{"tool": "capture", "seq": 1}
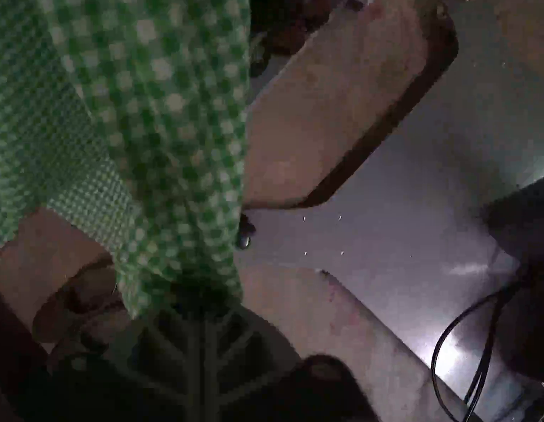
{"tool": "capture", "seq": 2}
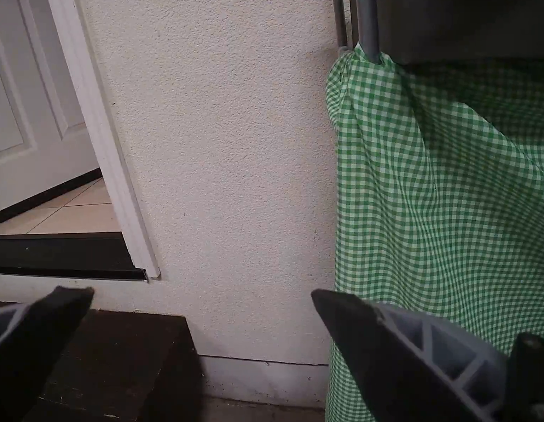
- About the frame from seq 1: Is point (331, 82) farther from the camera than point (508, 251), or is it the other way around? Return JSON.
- {"result": "point (331, 82)"}
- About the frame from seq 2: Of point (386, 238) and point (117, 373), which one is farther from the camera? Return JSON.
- {"result": "point (117, 373)"}
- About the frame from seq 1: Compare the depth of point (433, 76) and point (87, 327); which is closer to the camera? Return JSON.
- {"result": "point (87, 327)"}
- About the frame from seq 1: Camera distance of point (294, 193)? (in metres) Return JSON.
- {"result_m": 0.696}
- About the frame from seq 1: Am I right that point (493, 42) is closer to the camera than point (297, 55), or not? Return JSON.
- {"result": true}
